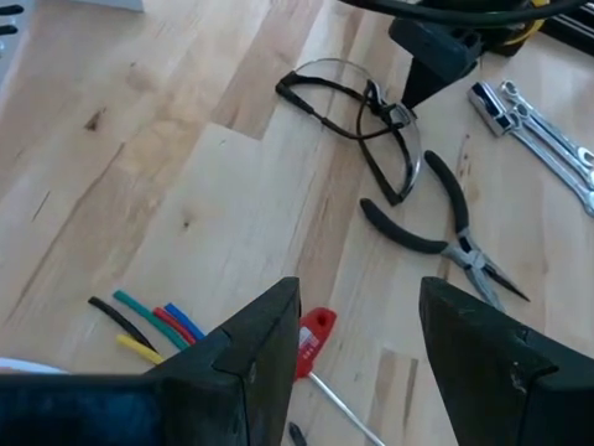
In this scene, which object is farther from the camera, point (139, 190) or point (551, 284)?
point (551, 284)

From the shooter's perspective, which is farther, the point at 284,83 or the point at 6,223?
the point at 284,83

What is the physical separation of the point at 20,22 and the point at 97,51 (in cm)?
10.1

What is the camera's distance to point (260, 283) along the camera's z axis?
27.5cm

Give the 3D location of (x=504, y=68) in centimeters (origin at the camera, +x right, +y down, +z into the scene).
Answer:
(23.8, -17.7, 44.1)

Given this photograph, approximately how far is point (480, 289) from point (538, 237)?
0.305 feet

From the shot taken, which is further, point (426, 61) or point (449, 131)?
point (449, 131)

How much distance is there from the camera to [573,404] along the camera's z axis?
47mm

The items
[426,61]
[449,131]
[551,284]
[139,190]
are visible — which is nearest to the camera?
[426,61]

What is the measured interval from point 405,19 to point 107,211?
0.229 meters

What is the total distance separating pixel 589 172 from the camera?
1.276 ft

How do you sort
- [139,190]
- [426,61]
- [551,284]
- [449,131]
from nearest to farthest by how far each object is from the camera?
[426,61] < [139,190] < [551,284] < [449,131]

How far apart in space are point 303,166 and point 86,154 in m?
0.156

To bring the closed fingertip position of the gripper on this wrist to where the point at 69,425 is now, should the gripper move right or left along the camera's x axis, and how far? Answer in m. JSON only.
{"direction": "left", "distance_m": 0.040}

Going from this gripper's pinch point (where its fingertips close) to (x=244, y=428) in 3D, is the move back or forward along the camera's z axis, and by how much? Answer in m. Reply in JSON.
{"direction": "back", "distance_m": 0.050}

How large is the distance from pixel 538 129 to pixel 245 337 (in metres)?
0.439

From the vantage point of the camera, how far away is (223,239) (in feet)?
0.928

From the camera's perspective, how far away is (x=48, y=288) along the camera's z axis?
247mm

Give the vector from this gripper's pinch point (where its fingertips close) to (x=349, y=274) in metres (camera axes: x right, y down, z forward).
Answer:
(0.020, 0.018, 0.183)

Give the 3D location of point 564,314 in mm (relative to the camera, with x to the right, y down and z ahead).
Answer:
(224, 76, 316)

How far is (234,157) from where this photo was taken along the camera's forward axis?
314 millimetres

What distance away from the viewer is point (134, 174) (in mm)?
290

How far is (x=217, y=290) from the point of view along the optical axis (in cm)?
26.7

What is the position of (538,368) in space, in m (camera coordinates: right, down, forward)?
(0.037, 0.022, 0.057)

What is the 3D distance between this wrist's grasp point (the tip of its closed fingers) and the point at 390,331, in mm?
186

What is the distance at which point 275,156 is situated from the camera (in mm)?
322
